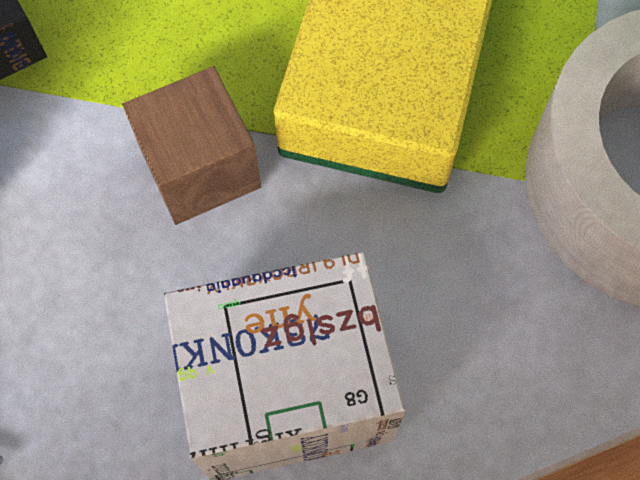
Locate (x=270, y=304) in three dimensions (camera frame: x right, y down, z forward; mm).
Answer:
(-16, 21, 303)

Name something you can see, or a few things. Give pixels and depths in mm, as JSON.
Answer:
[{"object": "box", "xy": [283, 367], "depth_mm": 295}]

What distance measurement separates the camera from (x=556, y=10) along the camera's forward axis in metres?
0.42

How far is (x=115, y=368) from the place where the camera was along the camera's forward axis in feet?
1.17

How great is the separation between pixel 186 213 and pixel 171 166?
3.3 cm

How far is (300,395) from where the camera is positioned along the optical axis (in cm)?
29.1

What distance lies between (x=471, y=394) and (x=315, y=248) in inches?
3.36

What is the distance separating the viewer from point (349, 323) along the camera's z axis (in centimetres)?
30.0

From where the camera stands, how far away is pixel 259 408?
0.29 m

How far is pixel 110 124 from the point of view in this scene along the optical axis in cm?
39.7

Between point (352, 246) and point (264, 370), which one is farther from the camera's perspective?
point (352, 246)

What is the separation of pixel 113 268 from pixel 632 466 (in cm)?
107.6

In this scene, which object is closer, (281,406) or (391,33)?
(281,406)

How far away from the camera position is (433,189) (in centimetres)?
37.9

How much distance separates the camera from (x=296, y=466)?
0.34m

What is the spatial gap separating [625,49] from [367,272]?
0.14 m

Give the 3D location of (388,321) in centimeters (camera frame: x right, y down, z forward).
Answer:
(2.7, 3.2, 36.3)

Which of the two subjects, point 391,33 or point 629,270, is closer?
point 629,270
